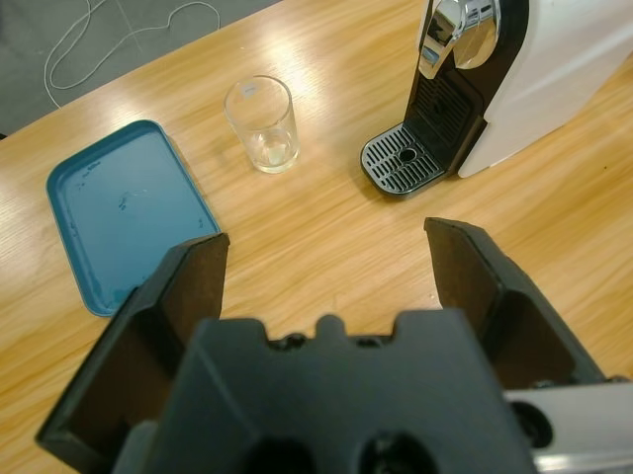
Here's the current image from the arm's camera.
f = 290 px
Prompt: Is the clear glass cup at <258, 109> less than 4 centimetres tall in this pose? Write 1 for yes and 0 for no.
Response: 0

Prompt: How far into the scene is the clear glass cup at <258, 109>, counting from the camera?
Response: ~36.5 centimetres

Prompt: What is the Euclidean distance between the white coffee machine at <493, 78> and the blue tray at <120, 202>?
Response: ~42.4 centimetres

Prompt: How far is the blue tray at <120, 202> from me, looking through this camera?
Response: ~37.6 centimetres

